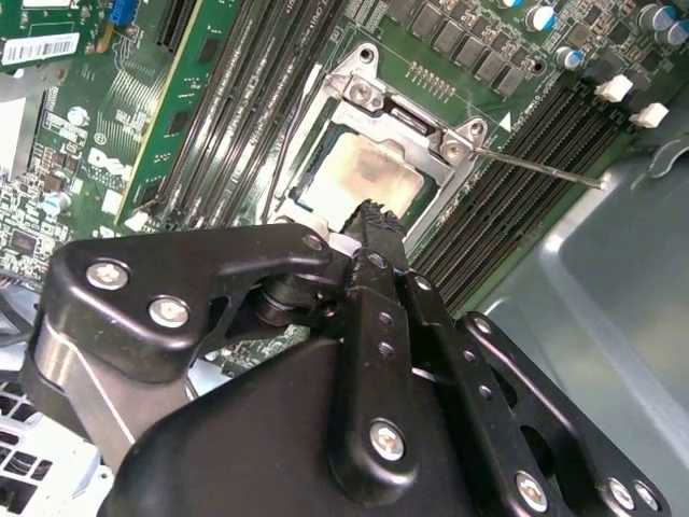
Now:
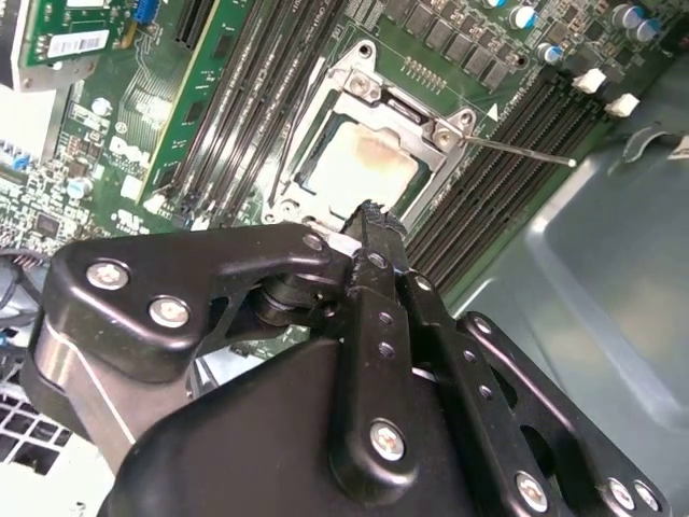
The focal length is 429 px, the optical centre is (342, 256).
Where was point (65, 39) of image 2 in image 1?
[23, 43]
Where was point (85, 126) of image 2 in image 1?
[61, 137]
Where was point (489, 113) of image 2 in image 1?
[501, 123]
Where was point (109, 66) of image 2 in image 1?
[85, 72]
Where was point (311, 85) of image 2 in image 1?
[307, 93]
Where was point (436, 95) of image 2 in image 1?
[444, 103]
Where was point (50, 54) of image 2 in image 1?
[5, 61]
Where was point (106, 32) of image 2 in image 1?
[76, 35]
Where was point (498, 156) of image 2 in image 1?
[511, 169]
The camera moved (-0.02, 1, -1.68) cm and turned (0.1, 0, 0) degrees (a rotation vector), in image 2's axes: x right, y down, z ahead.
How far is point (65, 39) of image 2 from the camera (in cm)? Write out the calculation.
Match in image 1: (23, 43)
Lens distortion: small
With the camera's turn undone = (23, 43) rotated by (-0.1, 0, 0) degrees = (23, 44)
Disparity in x = 23 - 65 = -42 px
Pixels from centre = 23 - 342 = -319 px
Depth = (focal length · move right - pixels from centre · move ahead) / disparity = (429 · (-0.02) - (-319) · (-1.68)) / (-42) = (-8.58 - 535.92) / (-42) = -544.5 / (-42) = 13.0 cm
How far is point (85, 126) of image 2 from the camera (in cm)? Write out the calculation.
Match in image 1: (61, 137)
Lens distortion: small
With the camera's turn undone = (61, 137) rotated by (-0.1, 0, 0) degrees = (61, 138)
Disparity in x = 61 - 85 = -24 px
Pixels from centre = 61 - 342 = -281 px
Depth = (focal length · move right - pixels from centre · move ahead) / disparity = (429 · (-0.02) - (-281) · (-1.68)) / (-24) = (-8.58 - 472.08) / (-24) = -480.66 / (-24) = 20.0 cm
